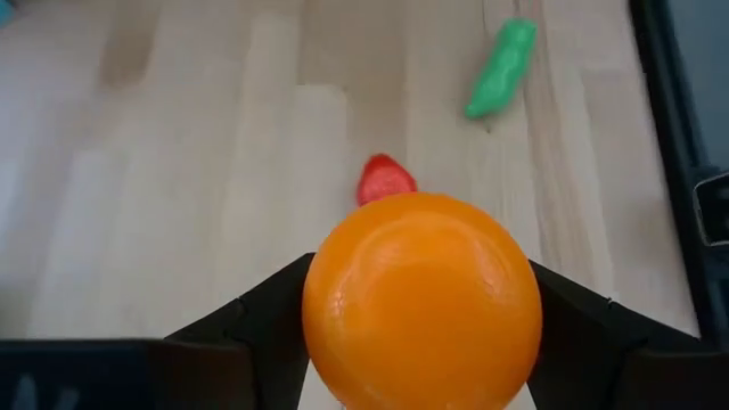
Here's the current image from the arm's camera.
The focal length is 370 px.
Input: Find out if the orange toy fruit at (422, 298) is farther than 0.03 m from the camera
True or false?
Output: true
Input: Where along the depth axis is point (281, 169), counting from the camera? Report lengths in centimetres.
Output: approx. 29.1 cm
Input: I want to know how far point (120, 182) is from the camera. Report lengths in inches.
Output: approx. 11.7 in
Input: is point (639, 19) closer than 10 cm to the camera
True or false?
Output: false
